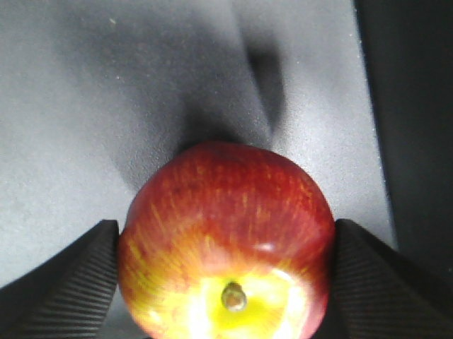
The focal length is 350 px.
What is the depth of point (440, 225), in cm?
15.3
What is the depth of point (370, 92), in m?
0.150
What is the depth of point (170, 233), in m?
0.095
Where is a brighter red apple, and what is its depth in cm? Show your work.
Pixel: (225, 244)
Endpoints: (119, 240), (333, 240)
Span in pixels = 333 − 119 = 214 px
Real span ≈ 6.1 cm
Distance from the camera = focal length × real span ÷ span in pixels = 350 × 6.1 ÷ 214 = 10.0 cm
